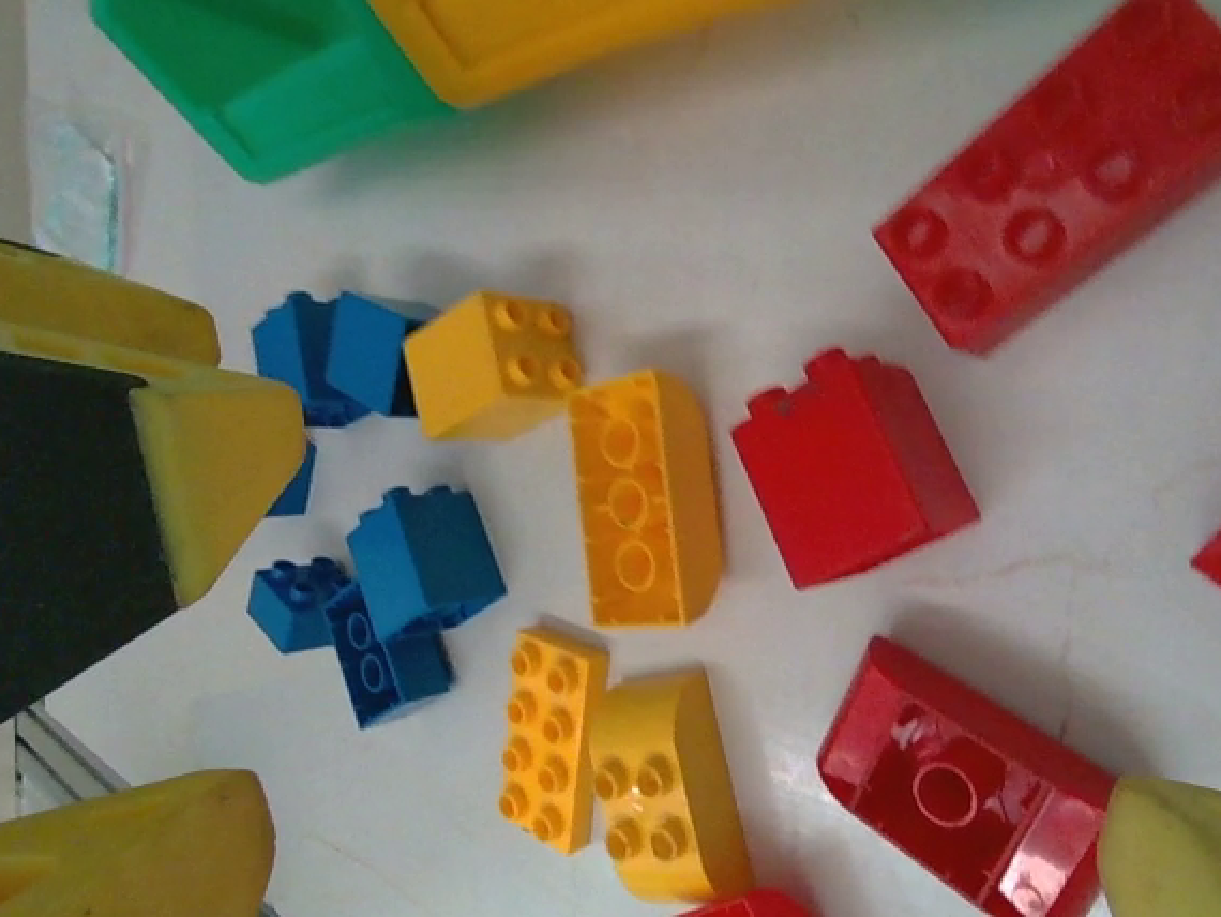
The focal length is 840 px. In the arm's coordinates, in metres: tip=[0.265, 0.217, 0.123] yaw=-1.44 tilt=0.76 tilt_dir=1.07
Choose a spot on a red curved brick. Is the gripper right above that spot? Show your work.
Red curved brick: at (958, 804)
Going straight down, the gripper lands at: (996, 652)
Offset right in the image ≈ -0.001 m
Offset up in the image ≈ -0.027 m
Image right, in the arm's axes = (cos(yaw), sin(yaw)) = (cos(-1.44), sin(-1.44)) = (0.130, -0.991)
Image up, in the arm's axes = (-sin(yaw), cos(yaw)) = (0.991, 0.130)
Move = offset right × image right + offset up × image up = -0.001 × (0.130, -0.991) + (-0.027) × (0.991, 0.130) = (-0.027, -0.003) m
New position = tip + move = (0.265, 0.217) + (-0.027, -0.003) = (0.238, 0.214) m
Length of the move = √((-0.027)² + (-0.003)²) = 0.027 m
Lined up (within 0.02 m)? 0.027 ≥ 0.02, so no
